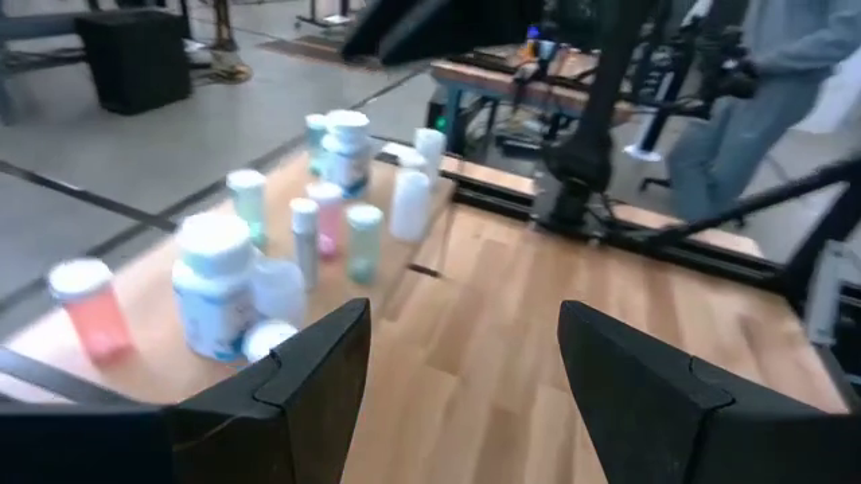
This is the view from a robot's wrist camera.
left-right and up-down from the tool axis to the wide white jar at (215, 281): 13.4 centimetres to the left, then 4.8 centimetres down
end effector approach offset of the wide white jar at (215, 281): 12.7 centimetres
